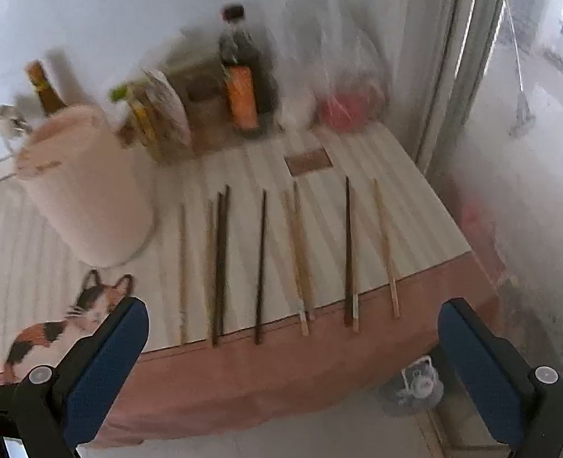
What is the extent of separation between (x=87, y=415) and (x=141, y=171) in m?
0.59

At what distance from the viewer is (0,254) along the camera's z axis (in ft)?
1.66

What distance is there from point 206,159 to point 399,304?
407mm

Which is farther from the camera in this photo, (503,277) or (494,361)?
(503,277)

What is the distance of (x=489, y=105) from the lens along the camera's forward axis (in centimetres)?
50.0

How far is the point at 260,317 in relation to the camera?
1.436 feet

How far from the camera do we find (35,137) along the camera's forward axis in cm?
37.5

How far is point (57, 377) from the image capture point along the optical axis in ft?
0.22

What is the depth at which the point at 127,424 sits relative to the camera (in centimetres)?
38.1

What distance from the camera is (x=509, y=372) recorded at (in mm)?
66

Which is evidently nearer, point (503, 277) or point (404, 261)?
point (404, 261)

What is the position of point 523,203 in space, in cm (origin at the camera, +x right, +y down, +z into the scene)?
(40.8, -3.5, 47.9)

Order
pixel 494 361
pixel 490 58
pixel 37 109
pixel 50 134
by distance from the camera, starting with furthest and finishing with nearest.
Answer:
pixel 37 109
pixel 490 58
pixel 50 134
pixel 494 361

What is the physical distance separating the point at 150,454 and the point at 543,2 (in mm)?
1501

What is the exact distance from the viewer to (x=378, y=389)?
3.416ft

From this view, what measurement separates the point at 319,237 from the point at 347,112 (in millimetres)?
233

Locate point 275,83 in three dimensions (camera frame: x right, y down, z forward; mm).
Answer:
(-12, -242, 544)

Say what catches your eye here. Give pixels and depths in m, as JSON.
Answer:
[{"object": "holder", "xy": [86, 187], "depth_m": 0.371}]
